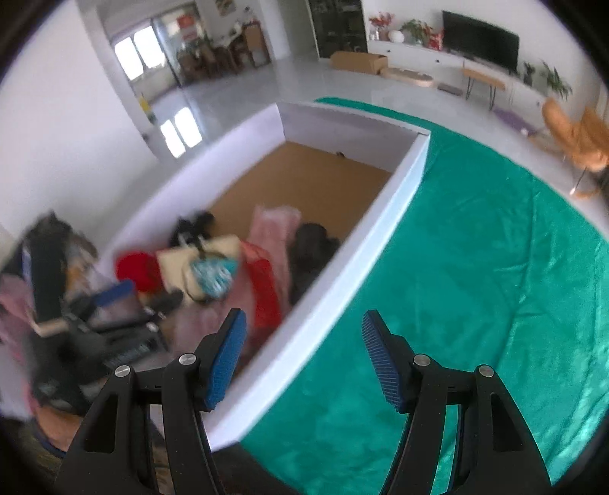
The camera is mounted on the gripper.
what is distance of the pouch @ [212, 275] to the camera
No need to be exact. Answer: I'd estimate 21 centimetres.
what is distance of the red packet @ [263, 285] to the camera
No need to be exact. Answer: I'd estimate 23 centimetres.
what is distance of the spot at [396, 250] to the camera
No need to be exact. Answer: I'd estimate 31 centimetres.
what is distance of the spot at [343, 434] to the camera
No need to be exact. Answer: I'd estimate 19 centimetres.
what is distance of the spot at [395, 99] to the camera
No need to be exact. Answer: I'd estimate 167 centimetres.
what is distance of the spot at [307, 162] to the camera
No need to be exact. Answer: I'd estimate 41 centimetres.
